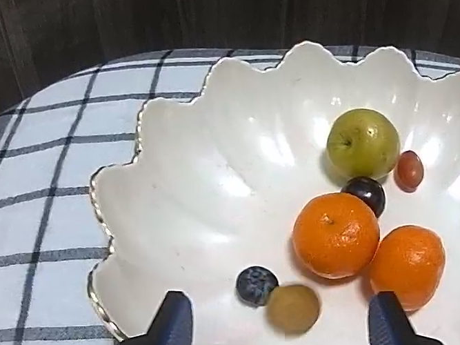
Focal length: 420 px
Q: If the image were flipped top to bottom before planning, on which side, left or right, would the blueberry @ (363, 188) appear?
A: Right.
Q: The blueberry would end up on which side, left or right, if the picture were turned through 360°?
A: Right.
